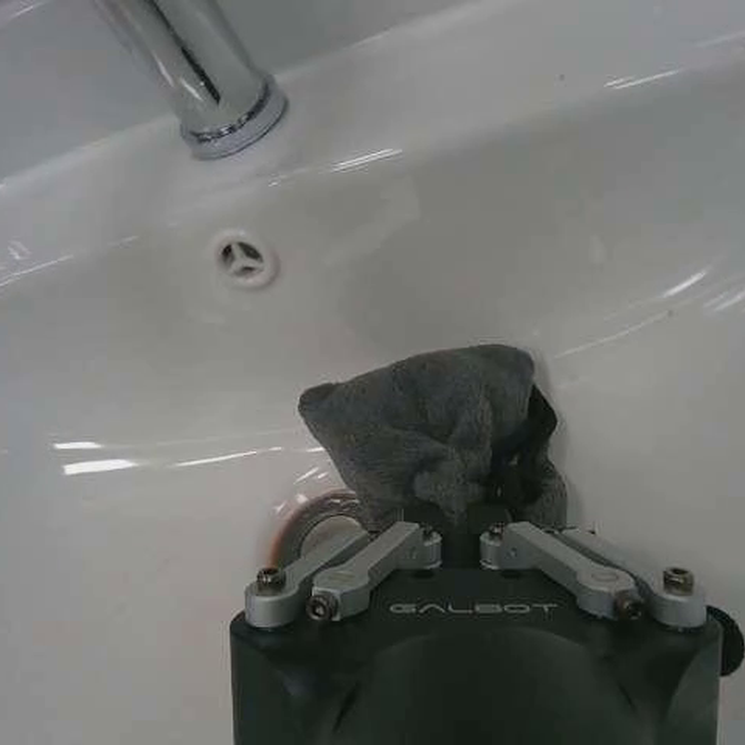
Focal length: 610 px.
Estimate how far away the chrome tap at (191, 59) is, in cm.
24.1
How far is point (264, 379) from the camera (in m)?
0.283
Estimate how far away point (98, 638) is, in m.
0.288
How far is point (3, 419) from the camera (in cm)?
29.4
